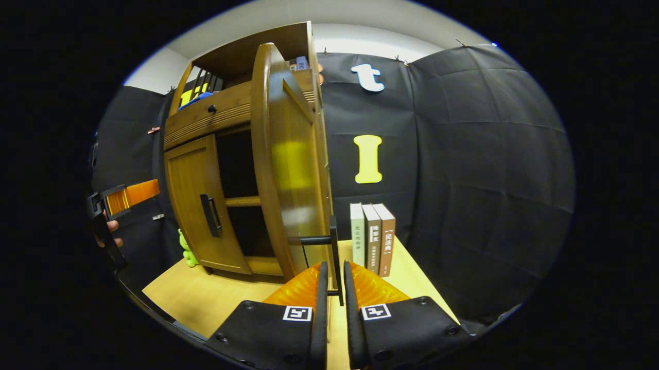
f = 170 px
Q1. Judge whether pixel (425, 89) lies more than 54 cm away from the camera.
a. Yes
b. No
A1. a. Yes

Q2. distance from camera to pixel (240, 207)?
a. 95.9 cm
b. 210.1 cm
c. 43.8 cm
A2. c. 43.8 cm

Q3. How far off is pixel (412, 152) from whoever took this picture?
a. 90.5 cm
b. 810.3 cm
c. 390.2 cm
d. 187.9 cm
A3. a. 90.5 cm

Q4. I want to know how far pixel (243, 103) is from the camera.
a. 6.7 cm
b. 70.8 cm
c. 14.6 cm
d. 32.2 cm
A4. d. 32.2 cm

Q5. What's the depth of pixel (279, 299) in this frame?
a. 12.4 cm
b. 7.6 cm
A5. b. 7.6 cm

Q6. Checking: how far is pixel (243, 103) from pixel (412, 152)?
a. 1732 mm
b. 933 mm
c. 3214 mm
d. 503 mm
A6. b. 933 mm

